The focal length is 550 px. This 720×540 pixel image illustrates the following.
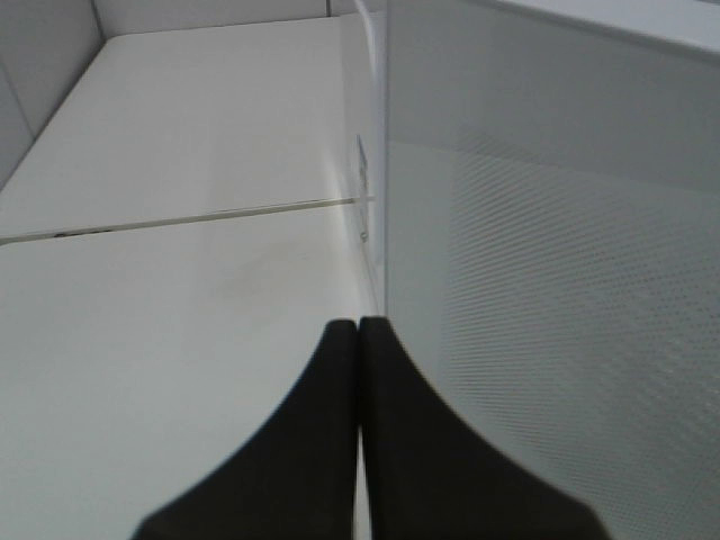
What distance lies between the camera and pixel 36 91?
2.341ft

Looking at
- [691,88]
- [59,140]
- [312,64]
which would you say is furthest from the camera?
[312,64]

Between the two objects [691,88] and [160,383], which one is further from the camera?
[160,383]

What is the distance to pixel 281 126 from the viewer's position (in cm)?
70.1

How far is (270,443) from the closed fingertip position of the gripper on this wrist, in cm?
4.9

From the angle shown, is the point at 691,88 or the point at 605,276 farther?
the point at 605,276

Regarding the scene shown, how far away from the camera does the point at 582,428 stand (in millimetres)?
207

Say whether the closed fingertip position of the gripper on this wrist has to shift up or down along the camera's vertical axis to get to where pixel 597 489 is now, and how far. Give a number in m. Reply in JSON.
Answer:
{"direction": "down", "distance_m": 0.061}

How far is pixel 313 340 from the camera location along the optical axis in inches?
15.67

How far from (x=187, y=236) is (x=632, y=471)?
0.42m

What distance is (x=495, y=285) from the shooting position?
0.22 m

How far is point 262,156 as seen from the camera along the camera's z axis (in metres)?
0.64

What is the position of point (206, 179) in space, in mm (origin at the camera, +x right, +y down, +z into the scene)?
(-165, -72, 605)

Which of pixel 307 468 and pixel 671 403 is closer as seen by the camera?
pixel 307 468

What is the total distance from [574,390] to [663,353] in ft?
0.15

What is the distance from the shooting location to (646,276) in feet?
0.53

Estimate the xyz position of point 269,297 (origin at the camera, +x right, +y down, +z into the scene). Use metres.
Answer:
(-0.070, 0.041, 0.441)

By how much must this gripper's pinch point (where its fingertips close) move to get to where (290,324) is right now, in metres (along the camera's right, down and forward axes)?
(-0.050, 0.027, 0.293)

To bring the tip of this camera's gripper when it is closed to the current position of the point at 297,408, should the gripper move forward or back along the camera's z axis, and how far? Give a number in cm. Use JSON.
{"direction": "back", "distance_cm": 3.8}

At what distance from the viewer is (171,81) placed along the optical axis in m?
0.85

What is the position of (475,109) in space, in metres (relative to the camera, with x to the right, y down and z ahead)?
(0.041, -0.047, 0.192)

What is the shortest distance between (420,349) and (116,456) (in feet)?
0.63

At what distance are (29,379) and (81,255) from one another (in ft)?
0.49

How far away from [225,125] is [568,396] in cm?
60.1

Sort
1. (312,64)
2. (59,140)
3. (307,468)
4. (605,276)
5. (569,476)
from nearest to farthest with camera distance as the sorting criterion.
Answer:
(307,468)
(605,276)
(569,476)
(59,140)
(312,64)

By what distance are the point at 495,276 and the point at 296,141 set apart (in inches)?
19.13

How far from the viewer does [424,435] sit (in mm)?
74
